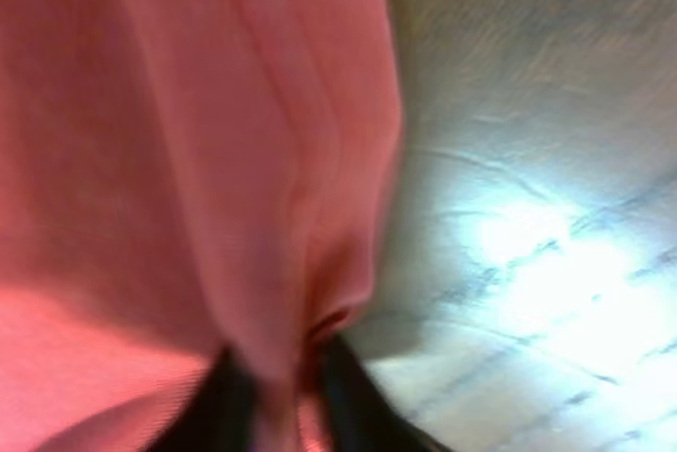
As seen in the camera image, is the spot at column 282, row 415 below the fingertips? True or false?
true

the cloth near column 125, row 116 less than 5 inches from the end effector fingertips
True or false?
true

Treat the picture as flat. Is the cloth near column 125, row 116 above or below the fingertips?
above

